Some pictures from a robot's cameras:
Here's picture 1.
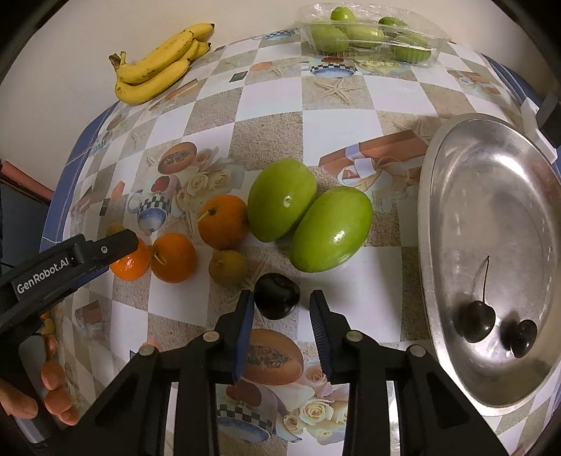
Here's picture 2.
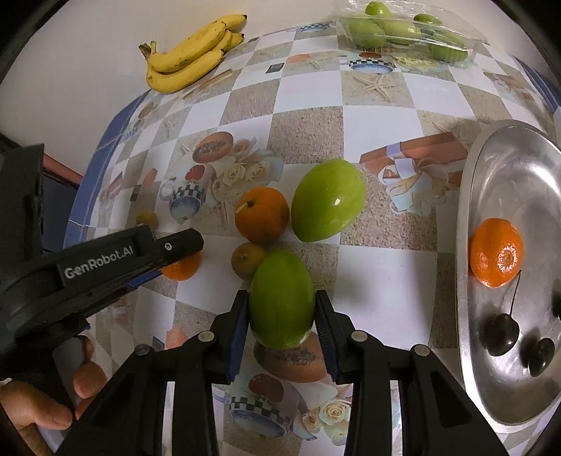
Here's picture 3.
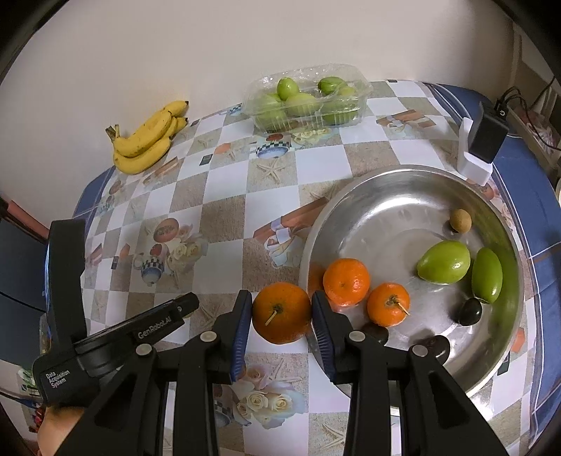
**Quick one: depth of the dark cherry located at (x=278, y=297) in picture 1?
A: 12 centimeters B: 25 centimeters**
A

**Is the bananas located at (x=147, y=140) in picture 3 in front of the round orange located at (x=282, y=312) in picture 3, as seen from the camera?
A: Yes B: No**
B

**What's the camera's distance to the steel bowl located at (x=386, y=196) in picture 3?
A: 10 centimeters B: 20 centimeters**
B

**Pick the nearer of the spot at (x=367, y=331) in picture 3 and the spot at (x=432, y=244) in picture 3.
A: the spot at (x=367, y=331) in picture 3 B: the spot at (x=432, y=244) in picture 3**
A

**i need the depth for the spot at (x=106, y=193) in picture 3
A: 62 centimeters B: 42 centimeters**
B

